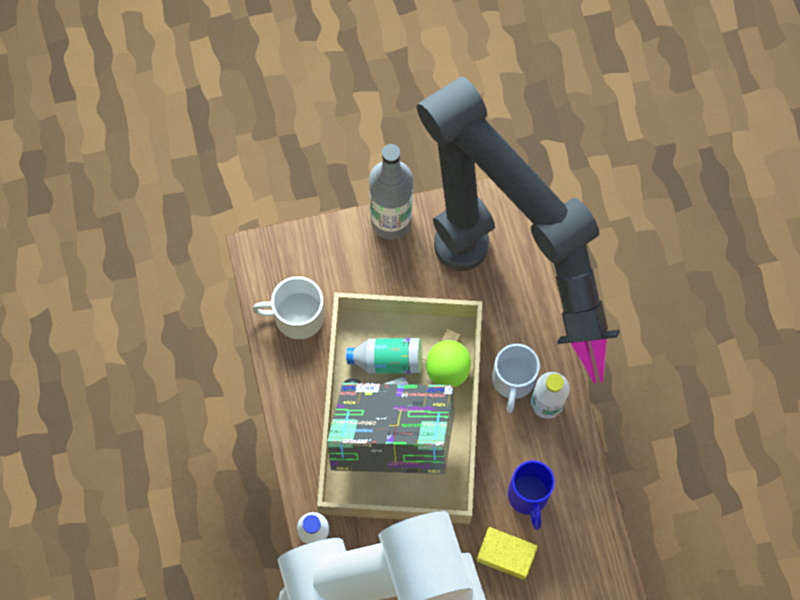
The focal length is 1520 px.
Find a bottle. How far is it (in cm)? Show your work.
Position in the image: (391, 195)
Opposite edges: (369, 191), (412, 191)
Size in the image = 412 − 369 = 43 px
Real size ≈ 7.4 cm
Depth = focal length × real size / size in the image = 1520 × 7.4 / 43 = 261.6 cm
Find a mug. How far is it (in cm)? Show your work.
Position in the image: (531, 489)
Opposite edges: (522, 513), (540, 462)
Size in the image = √((540 − 522)² + (513 − 462)²) = 54 px
Real size ≈ 9.4 cm
Depth = focal length × real size / size in the image = 1520 × 9.4 / 54 = 264.6 cm
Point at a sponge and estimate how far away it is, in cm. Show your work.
Position in the image: (506, 553)
Opposite edges: (482, 544), (530, 563)
Size in the image = √((530 − 482)² + (563 − 544)²) = 52 px
Real size ≈ 8.7 cm
Depth = focal length × real size / size in the image = 1520 × 8.7 / 52 = 254.3 cm
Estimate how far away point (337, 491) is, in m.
2.63
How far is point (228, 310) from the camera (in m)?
3.42
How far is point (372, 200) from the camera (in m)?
2.65
